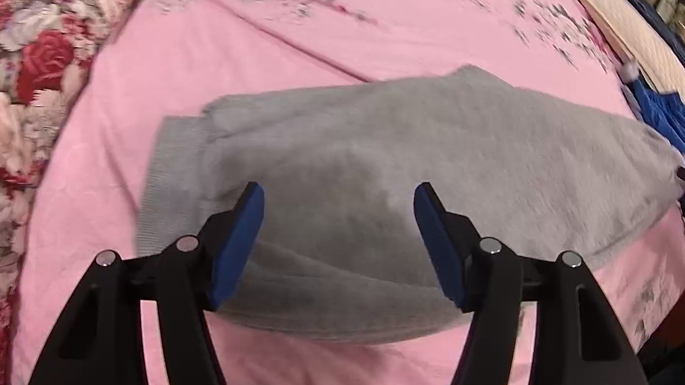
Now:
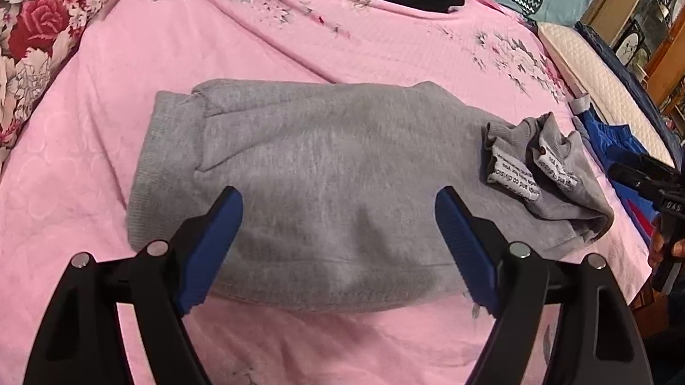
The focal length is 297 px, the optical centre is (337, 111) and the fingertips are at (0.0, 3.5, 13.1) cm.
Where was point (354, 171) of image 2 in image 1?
[380, 183]
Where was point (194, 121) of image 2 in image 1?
[199, 149]
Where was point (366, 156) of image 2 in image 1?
[396, 163]
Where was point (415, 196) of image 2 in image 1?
[454, 204]
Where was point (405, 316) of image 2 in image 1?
[439, 342]
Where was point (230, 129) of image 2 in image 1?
[236, 154]
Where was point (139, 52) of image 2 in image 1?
[151, 72]
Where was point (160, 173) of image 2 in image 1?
[169, 206]
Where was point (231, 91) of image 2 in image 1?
[239, 110]
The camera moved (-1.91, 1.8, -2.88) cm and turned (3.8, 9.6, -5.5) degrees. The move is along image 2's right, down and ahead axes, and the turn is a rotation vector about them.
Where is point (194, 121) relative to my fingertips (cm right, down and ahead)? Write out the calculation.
Match in image 1: (199, 149)
Lens distortion: small
Corrected for the turn = (199, 149) rotated by (-3.8, -9.6, 5.5) degrees = (126, 157)
Shift in x = 126 - 194 = -68 px
Pixels from centre = 126 - 337 = -211 px
Depth = (focal length · move right - pixels from centre · move ahead) / shift = (297 · (-1.91) - (-211) · (-2.88)) / (-68) = (-567.27 - 607.68) / (-68) = -1174.95 / (-68) = 17.3 cm
Right of the camera ≈ -9.0 cm
Down from the camera ≈ 0.7 cm
From the fingertips = (right, down, depth) - fingertips = (-9.0, 0.7, 17.3) - (0.0, 3.5, 13.1) = (-9.0, -2.8, 4.2) cm
Would the fingertips close on that exact spot? no
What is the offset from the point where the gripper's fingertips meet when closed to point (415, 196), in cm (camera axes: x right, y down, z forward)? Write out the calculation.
Match in image 1: (454, 204)
Lens distortion: too large to triangulate
Depth by eye ≈ 21.5 cm
Right of the camera ≈ 6.0 cm
Down from the camera ≈ 6.5 cm
From the fingertips = (right, down, depth) - fingertips = (6.0, 6.5, 21.5) - (0.0, 3.5, 13.1) = (6.0, 3.0, 8.4) cm
Would the fingertips close on that exact spot? no
